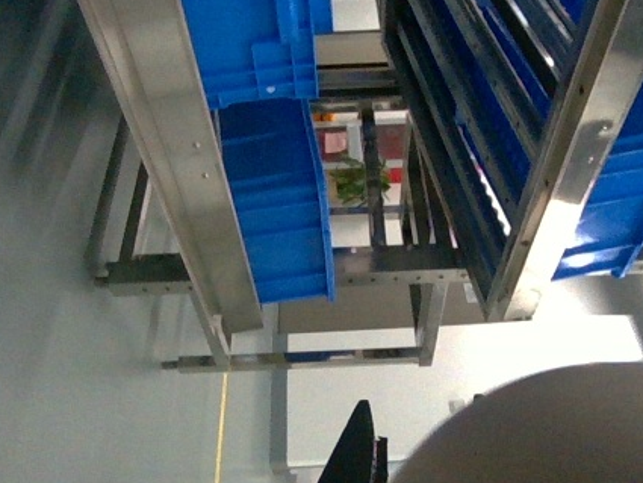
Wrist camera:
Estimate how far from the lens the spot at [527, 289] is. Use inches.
45.9
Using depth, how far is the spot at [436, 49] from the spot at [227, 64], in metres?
0.804
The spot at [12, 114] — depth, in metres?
0.984
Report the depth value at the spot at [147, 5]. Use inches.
26.9
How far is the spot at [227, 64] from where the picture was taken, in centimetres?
81.9
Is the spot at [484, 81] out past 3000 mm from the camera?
no
